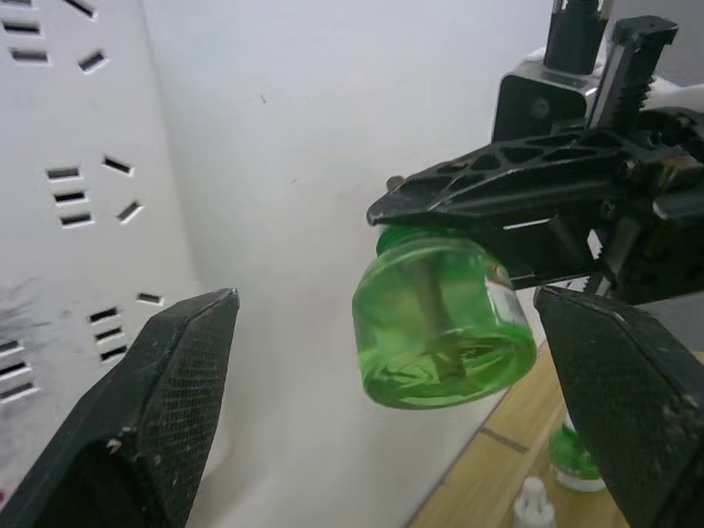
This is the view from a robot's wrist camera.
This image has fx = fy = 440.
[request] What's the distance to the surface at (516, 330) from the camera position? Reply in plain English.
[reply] In this image, the depth of the surface at (516, 330) is roughly 108 mm.
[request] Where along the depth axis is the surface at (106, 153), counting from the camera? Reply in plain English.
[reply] The photo places the surface at (106, 153) at a depth of 141 mm.
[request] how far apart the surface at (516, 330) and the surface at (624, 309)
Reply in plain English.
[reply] Straight-line distance, the surface at (516, 330) to the surface at (624, 309): 33 mm.
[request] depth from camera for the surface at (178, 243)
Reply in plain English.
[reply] The estimated depth of the surface at (178, 243) from the camera is 163 mm.
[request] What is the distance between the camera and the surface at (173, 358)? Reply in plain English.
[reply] The distance between the lens and the surface at (173, 358) is 68 mm.
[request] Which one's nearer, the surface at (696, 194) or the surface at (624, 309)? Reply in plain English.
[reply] Looking at the surface at (696, 194) and the surface at (624, 309), what sits nearer the lens is the surface at (624, 309).
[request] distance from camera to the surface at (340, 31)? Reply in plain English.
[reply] The depth of the surface at (340, 31) is 257 mm.
